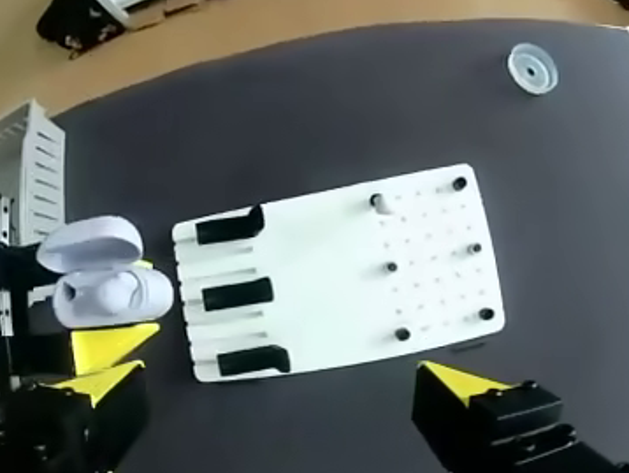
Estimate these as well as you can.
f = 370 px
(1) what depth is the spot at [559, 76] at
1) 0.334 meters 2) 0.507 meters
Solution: 1) 0.334 meters
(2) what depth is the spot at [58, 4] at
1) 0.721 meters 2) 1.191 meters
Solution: 2) 1.191 meters
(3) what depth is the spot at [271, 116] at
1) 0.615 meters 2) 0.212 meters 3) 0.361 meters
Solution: 3) 0.361 meters
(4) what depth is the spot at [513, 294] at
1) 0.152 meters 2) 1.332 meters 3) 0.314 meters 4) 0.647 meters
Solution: 3) 0.314 meters
